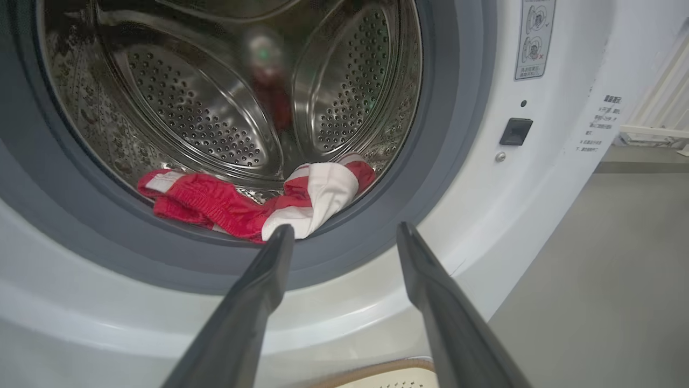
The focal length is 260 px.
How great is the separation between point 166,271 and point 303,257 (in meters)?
0.12

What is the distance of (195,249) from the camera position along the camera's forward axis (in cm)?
24.5

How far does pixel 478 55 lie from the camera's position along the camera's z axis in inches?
6.50

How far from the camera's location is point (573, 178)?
222 millimetres

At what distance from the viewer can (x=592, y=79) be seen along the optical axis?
0.565ft

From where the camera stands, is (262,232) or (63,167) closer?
(63,167)

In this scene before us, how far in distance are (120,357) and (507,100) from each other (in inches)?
15.37

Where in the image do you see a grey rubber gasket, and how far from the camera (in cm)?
(441,161), 21.3 cm

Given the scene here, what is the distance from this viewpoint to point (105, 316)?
0.22m

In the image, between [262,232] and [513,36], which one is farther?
[262,232]

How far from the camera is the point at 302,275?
26.3 centimetres

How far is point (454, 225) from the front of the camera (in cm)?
25.7

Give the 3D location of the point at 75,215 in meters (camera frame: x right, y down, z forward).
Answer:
(-0.184, 0.006, 0.173)

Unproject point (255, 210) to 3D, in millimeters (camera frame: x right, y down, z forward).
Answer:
(-95, 5, 282)

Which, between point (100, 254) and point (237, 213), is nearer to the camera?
point (100, 254)

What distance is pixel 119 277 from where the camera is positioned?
0.20 metres

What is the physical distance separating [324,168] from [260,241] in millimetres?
102

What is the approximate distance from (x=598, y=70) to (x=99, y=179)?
0.38 metres
